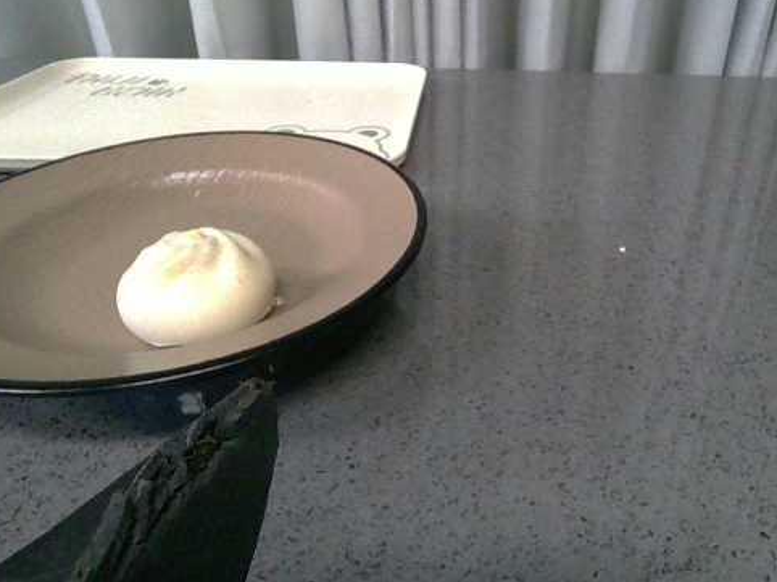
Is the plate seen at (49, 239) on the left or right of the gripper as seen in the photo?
left
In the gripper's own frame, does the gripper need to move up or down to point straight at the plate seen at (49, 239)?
down
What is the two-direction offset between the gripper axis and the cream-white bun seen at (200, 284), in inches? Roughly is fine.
4 to the left, then 2 down
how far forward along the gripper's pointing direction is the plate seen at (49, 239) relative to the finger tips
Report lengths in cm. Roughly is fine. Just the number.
19
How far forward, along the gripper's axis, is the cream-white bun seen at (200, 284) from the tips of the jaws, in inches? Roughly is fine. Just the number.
5
